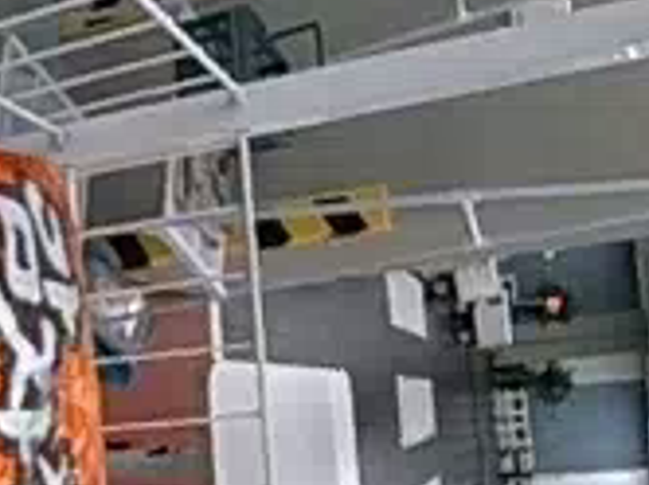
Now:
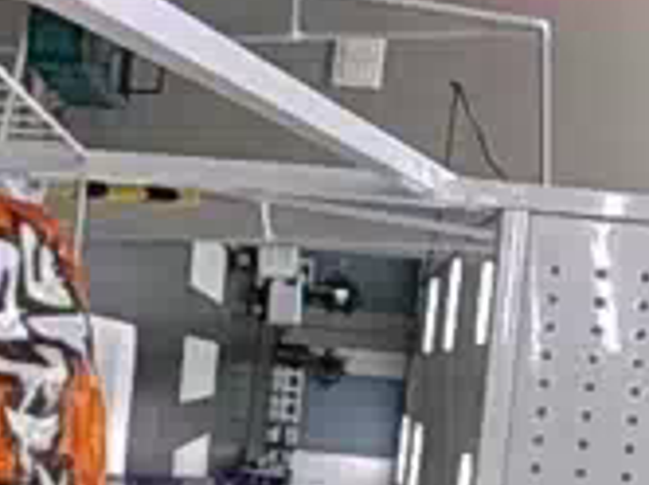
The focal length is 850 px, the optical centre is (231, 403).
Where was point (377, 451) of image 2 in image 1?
[626, 462]
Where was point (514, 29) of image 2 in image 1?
out of view
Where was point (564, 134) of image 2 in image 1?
out of view
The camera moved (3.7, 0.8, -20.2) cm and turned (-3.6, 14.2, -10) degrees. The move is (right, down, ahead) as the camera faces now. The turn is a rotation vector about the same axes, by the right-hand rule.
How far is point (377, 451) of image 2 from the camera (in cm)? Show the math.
In image 1: (626, 462)
Lens distortion: small
Corrected for the turn = (626, 462) rotated by (3.6, -14.2, 10) degrees = (382, 451)
Parallax in x = 382 − 377 = 5 px, too small to triangulate
Depth ≈ 878.3 cm
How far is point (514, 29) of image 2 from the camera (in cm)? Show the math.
In image 1: out of view, so can't triangulate
Depth ≈ 200.7 cm
